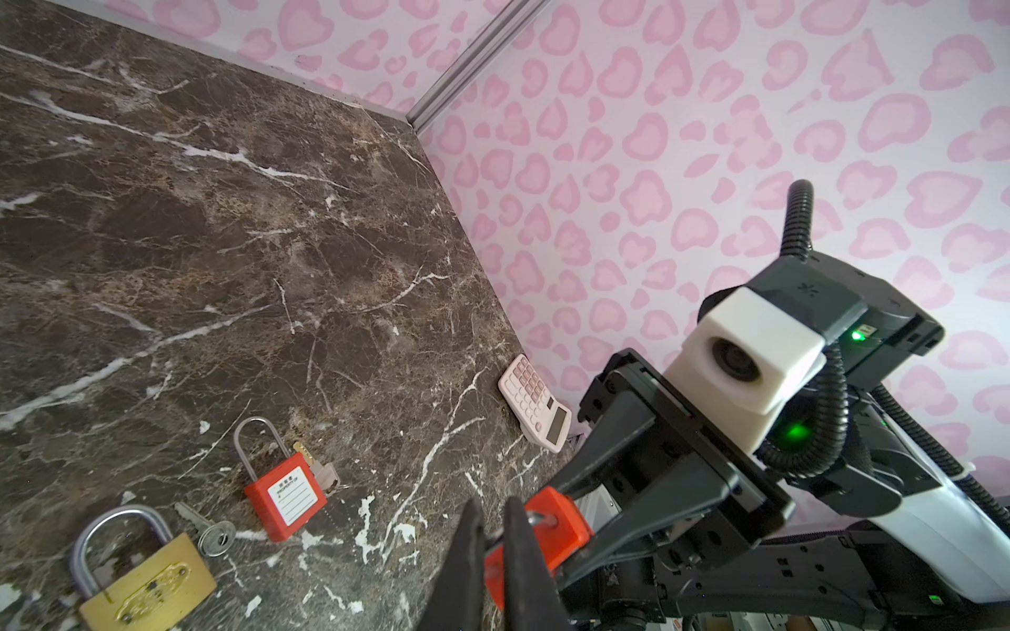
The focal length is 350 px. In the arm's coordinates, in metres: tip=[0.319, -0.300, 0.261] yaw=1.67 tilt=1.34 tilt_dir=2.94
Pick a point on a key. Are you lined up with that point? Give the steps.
Key: at (216, 538)
Where the gripper would land if lowered straight down: (174, 596)
Gap right in the image ≈ 0.013 m
Gap up in the image ≈ 0.032 m
Image right, in the arm's axes = (cos(yaw), sin(yaw)) = (cos(1.67), sin(1.67)) = (-0.099, 0.995)
Image up, in the arm's axes = (-sin(yaw), cos(yaw)) = (-0.995, -0.099)
Move = gap right * image right + gap up * image up = 0.013 * (-0.099, 0.995) + 0.032 * (-0.995, -0.099) = (-0.033, 0.010) m
Target = tip + move = (0.319, -0.300) + (-0.033, 0.010) = (0.286, -0.290) m
Distance to move = sqrt((-0.033)^2 + 0.010^2) = 0.034 m
Lined up (within 0.02 m)? 0.034 >= 0.02, so no
